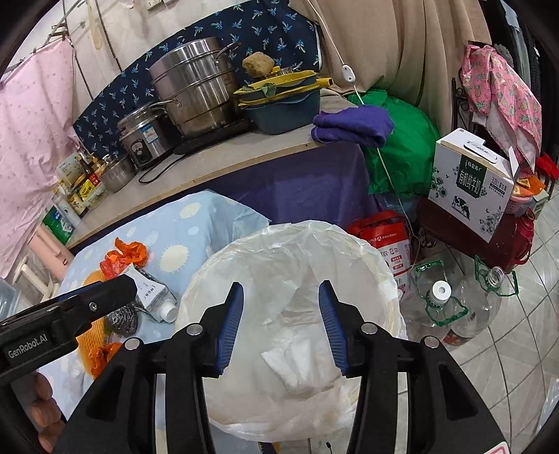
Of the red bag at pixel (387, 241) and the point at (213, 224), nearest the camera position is the point at (213, 224).
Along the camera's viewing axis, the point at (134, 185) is 27.1 inches out.
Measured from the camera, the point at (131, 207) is 20.9 inches away.
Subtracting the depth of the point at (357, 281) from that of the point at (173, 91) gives 9.8 inches.
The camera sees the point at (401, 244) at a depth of 29.1 inches.
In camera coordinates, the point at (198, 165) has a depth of 21.7 inches.
